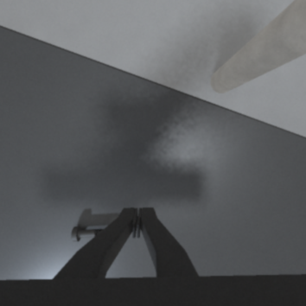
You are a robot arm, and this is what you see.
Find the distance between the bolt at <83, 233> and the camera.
around 21.7 cm

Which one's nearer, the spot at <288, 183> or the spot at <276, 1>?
the spot at <288, 183>

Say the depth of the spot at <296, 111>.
around 81.4 cm

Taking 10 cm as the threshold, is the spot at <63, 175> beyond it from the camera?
yes

